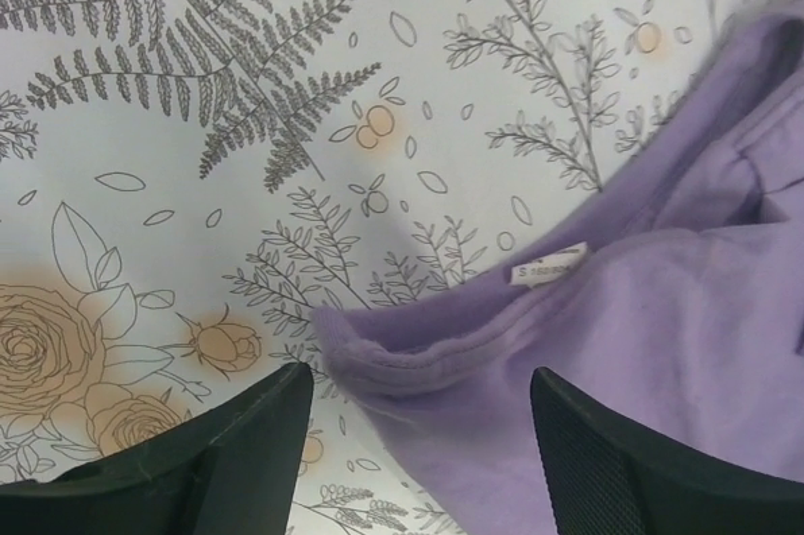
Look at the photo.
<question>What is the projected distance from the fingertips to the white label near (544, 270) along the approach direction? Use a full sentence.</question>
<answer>For the fingertips to be even with the white label near (544, 270), the arm must advance 0.045 metres.</answer>
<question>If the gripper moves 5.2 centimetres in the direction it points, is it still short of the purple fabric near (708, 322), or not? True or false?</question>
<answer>false</answer>
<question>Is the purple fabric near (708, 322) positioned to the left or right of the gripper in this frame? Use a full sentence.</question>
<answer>From the hand's current position, the purple fabric near (708, 322) is to the right.</answer>
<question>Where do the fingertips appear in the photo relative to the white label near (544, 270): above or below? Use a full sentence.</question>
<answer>In the photo, the fingertips are below the white label near (544, 270).</answer>
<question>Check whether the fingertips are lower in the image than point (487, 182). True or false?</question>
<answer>True.</answer>
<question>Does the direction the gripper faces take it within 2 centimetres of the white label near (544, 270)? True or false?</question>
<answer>false</answer>
